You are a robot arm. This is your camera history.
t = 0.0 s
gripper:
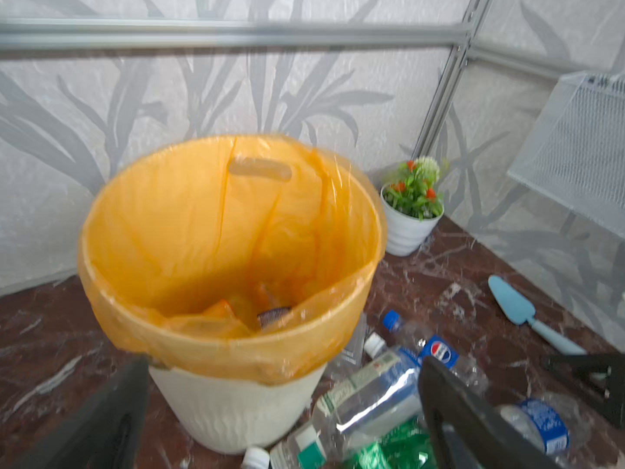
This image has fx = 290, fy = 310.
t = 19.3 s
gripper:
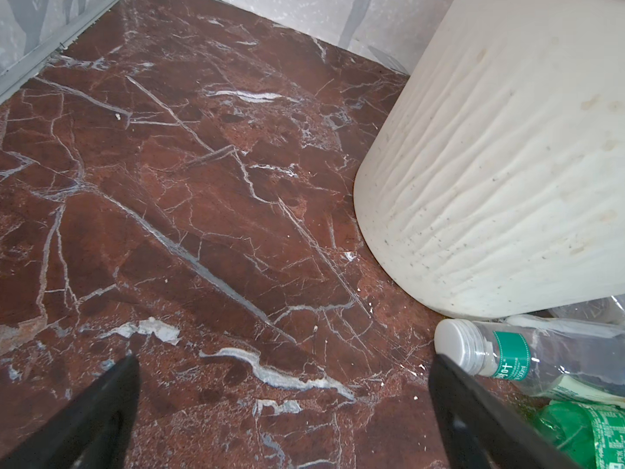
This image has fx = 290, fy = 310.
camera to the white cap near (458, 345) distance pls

About 23.9 cm.

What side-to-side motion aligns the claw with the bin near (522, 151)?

Right 13.2 cm.

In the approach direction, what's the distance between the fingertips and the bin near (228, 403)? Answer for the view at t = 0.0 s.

About 9.1 cm.

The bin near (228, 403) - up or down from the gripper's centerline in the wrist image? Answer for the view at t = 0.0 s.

Down.

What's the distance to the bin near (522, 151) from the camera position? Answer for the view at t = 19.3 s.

About 15.9 cm.

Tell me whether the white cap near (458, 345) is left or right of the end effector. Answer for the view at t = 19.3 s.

Right.

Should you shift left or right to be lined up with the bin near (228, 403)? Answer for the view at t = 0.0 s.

Left.

